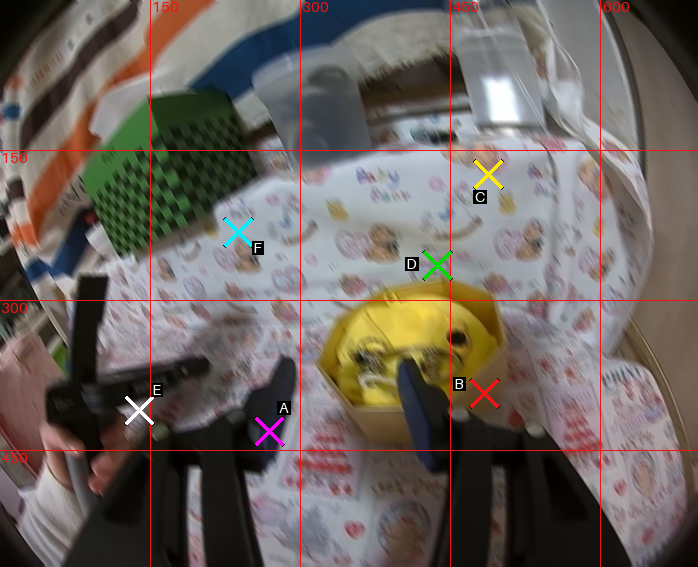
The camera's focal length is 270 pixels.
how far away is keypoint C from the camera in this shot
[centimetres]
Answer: Approximately 15.6 centimeters
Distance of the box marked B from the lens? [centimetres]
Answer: Approximately 12.7 centimeters
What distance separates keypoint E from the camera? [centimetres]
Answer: Approximately 21.3 centimeters
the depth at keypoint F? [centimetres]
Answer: Approximately 23.3 centimeters
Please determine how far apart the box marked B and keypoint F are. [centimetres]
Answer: Approximately 23.6 centimeters
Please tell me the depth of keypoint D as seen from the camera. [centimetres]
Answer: Approximately 21.9 centimeters
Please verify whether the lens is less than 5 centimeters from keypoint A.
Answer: No
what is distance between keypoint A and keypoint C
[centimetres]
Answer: Approximately 19.7 centimeters
